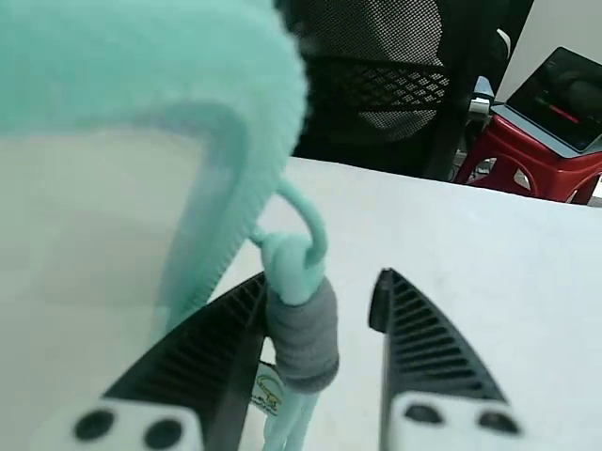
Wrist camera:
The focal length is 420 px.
(1) Tell me which of the spot at pixel 577,361 and the spot at pixel 221,414 is more distant from the lens.
Solution: The spot at pixel 577,361
(2) how about the spot at pixel 582,434, is it farther than 0.09 m from the camera
Write 1 for yes and 0 for no.
Solution: 1
(3) So how far is the spot at pixel 583,262 from the spot at pixel 582,434 (meters)?
Solution: 0.135 m
(4) Seen from the camera, which is farther off, the spot at pixel 248,257 or the spot at pixel 324,194?
Solution: The spot at pixel 324,194
